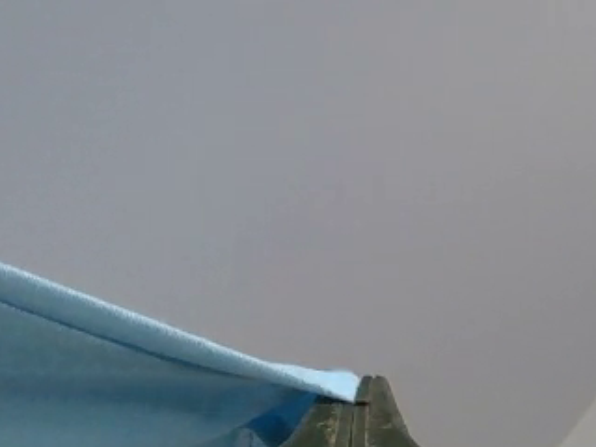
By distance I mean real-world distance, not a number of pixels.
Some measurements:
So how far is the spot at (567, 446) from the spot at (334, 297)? 0.223 meters
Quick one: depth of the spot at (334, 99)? Approximately 0.490 meters.
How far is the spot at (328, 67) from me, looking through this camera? Its depth is about 0.485 meters.
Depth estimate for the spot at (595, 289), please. It's about 0.516 meters away.
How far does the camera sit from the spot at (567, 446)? Depth: 0.544 meters.
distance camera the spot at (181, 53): The camera is 0.485 meters from the spot at (181, 53).
